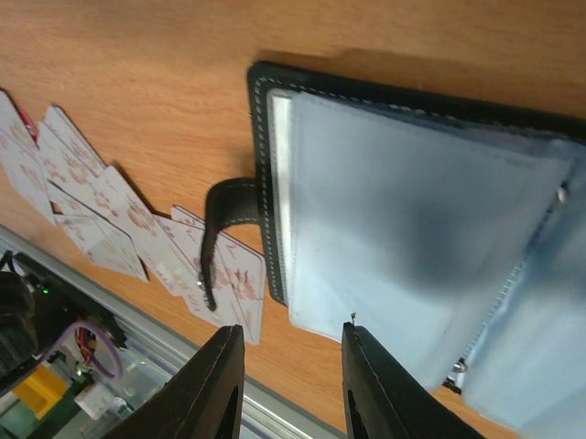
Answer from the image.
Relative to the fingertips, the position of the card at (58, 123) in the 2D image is higher.
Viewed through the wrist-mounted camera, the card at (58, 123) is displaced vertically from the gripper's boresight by 0.035 m up.
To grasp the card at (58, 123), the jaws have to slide left.
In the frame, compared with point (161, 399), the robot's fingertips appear higher.
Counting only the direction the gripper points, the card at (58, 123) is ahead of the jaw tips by 0.118 m.
